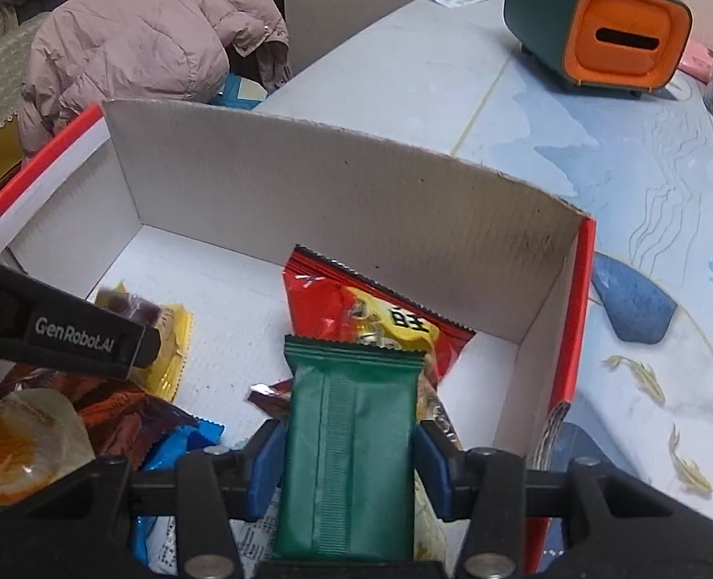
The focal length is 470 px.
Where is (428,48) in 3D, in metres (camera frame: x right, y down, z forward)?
(0.086, -0.288, 0.509)

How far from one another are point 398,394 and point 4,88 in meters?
1.702

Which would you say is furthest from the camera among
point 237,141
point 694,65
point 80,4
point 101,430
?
point 80,4

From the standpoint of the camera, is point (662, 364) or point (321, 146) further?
point (662, 364)

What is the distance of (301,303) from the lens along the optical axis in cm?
22.6

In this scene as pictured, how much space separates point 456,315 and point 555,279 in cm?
6.8

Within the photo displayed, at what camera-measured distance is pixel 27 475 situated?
11.8 centimetres

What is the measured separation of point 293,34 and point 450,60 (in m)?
0.820

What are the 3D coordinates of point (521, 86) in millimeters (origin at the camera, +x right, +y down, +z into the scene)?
(179, -223, 463)

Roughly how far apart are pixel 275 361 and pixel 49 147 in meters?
0.178

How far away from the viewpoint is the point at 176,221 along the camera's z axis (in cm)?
30.3

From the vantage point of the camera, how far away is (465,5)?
0.622 meters

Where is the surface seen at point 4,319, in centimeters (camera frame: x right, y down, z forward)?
(-7.0, 0.5, 7.5)

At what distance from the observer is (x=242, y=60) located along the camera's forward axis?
92.3 centimetres

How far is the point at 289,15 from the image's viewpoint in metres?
1.095

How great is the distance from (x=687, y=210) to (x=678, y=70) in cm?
41.2

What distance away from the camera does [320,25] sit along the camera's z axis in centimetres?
108.0

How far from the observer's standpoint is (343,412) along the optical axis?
0.477 feet

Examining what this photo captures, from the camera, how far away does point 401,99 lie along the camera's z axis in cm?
42.9

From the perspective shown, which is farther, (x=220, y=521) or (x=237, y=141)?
(x=237, y=141)

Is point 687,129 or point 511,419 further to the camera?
point 687,129

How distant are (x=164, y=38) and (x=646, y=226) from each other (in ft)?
2.547

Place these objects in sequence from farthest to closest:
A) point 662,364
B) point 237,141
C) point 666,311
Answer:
1. point 666,311
2. point 662,364
3. point 237,141
